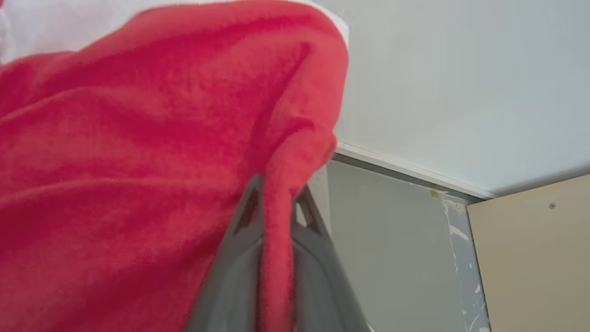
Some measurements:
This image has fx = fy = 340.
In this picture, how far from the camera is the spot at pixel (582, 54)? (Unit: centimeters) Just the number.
43.5
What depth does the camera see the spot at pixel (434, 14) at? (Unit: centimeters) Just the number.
38.8
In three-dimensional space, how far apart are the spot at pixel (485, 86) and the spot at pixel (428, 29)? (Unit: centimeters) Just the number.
14.8
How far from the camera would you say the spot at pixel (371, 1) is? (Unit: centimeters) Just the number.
37.5
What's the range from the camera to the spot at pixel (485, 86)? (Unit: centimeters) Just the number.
48.8
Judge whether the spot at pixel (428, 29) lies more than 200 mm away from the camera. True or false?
True
